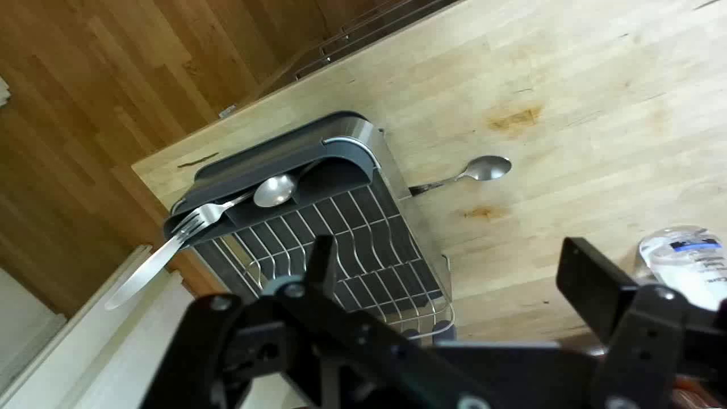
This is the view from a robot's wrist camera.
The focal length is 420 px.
> In this image, which is closer: the surface at (635, 121) or the surface at (61, 263)?
the surface at (635, 121)
> I want to know how far the fork at (209, 213) is from the camera. Roughly is fine.
52 centimetres
> How far is the utensil holder at (338, 181) from me, looking through this camera? Roughly is fine.
49 centimetres
